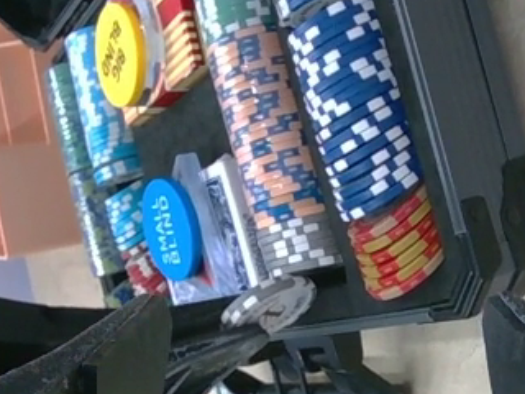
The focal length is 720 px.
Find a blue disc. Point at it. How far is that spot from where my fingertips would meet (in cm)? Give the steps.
Where the fingertips would meet: pixel (325, 302), depth ≈ 15.0 cm
Blue disc: pixel (168, 209), depth ≈ 33.1 cm
Forward = object depth - fingertip depth = 33.1 - 15.0 = 18.1 cm
Right of the fingertips ≈ -7.5 cm
Down from the fingertips ≈ -2.5 cm
Total distance = sqrt(forward^2 + right^2 + down^2) = sqrt(18.1^2 + (-7.5)^2 + (-2.5)^2) = 19.8 cm
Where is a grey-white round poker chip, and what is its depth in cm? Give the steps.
Position in the image: (269, 307)
Edges: (232, 326), (313, 286)
Size in pixels = sqrt((313 - 232)^2 + (326 - 286)^2) = 90 px
Physical size ≈ 3.6 cm
Distance = focal length * physical size / size in pixels = 720 * 3.6 / 90 = 28.8 cm
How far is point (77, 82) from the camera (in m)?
0.411
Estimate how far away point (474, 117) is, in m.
0.236
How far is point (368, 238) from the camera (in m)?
0.243
